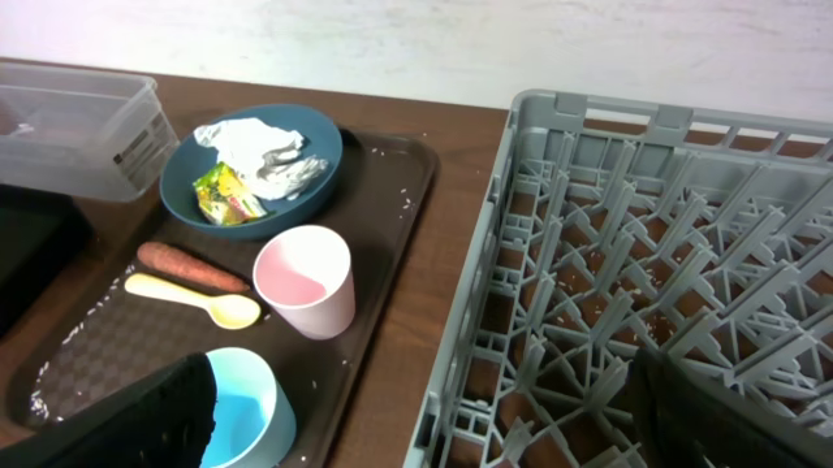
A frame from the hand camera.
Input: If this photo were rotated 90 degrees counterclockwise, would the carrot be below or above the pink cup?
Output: below
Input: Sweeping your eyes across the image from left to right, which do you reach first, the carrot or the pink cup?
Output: the carrot
